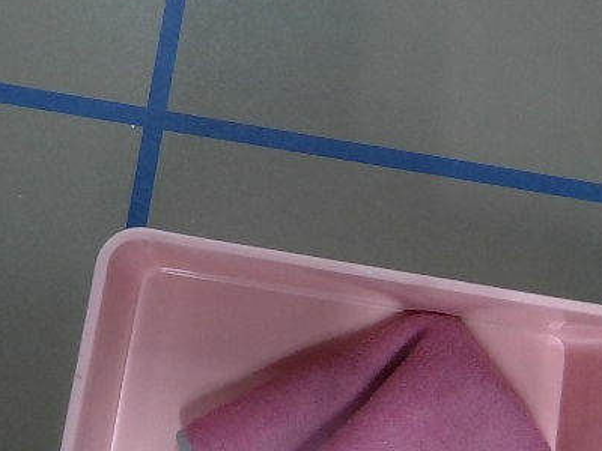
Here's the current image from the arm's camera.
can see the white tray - N
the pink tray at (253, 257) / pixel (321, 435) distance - 12.4 cm
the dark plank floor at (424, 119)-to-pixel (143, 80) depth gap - dark plank floor not found
